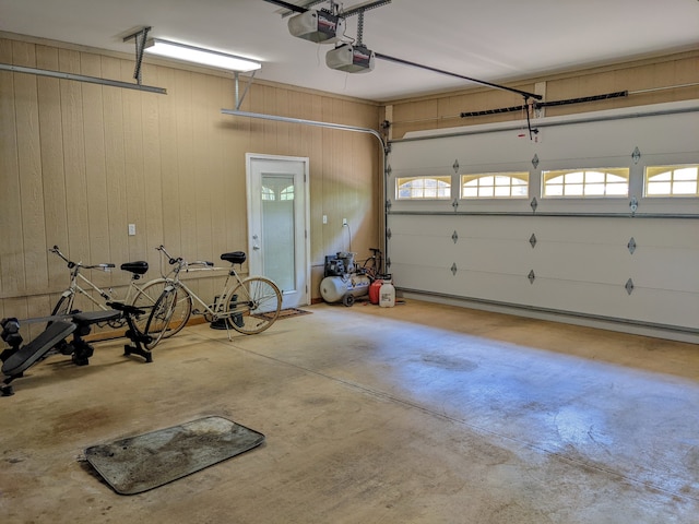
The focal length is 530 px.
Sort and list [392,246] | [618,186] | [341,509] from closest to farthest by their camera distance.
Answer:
[341,509], [618,186], [392,246]

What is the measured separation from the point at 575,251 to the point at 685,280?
1.16 metres

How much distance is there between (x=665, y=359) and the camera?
16.2ft

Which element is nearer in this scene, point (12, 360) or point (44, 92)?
point (12, 360)

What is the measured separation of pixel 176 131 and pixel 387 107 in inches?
138

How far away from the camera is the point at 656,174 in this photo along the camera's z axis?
18.4 ft

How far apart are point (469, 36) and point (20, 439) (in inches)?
187

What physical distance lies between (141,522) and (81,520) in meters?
0.28

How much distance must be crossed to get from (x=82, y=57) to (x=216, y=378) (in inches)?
135

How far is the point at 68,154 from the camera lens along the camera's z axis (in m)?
5.14

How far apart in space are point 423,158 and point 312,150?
5.29 feet

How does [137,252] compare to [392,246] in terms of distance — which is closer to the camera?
[137,252]

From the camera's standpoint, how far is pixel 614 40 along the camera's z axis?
504 centimetres

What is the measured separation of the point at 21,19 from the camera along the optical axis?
438cm

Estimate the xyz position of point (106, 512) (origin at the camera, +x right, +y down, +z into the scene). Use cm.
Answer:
(-114, 118, 248)

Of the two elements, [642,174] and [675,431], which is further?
[642,174]

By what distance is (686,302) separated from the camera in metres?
5.45

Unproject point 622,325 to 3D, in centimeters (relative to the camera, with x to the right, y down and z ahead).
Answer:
(307, 72, 596)

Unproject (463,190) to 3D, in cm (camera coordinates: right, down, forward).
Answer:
(157, -99, 730)

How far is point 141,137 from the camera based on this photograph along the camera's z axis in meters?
5.63

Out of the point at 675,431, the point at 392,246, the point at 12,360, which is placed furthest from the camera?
the point at 392,246

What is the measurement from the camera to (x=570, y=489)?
270 cm

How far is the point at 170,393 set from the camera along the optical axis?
4.03 meters
